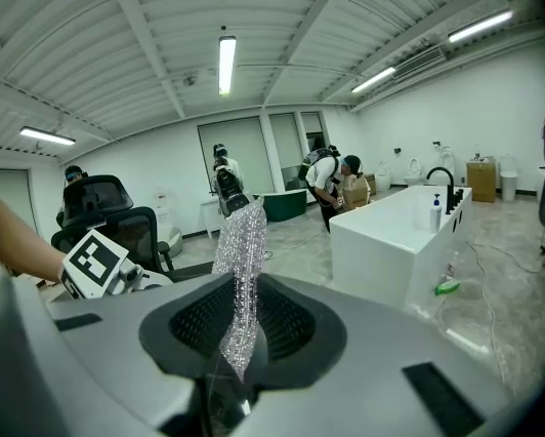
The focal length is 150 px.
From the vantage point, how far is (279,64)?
176.7 centimetres

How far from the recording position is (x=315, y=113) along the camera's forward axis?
376.0cm

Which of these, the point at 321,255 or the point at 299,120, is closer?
the point at 321,255

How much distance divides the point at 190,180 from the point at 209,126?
4.483ft

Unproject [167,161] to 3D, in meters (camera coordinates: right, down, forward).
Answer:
(-2.334, -1.238, 2.824)

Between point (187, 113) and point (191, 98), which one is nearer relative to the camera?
point (191, 98)

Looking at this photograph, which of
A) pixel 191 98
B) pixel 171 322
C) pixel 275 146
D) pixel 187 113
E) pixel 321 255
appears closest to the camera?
pixel 171 322

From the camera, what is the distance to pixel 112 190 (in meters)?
0.473

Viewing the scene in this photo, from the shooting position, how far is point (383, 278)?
804 millimetres

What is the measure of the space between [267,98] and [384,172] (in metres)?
3.572

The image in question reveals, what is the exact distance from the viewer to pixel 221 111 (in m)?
2.835

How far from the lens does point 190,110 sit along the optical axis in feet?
8.505

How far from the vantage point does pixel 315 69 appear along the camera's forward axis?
1.975 m

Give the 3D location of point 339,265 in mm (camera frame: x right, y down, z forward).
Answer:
(540, 378, 1216)

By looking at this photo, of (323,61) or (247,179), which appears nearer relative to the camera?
(323,61)

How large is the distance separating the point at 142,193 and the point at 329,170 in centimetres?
373.0

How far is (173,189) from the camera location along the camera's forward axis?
2.983m

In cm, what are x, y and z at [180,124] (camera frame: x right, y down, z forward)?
(-206.0, -212.1, 275.0)

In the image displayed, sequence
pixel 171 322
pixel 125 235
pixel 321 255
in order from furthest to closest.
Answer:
pixel 321 255
pixel 125 235
pixel 171 322

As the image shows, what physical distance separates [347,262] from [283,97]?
3.832 metres

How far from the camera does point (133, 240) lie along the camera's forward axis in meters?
0.561

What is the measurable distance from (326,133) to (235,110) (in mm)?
2518

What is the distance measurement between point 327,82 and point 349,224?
3606mm
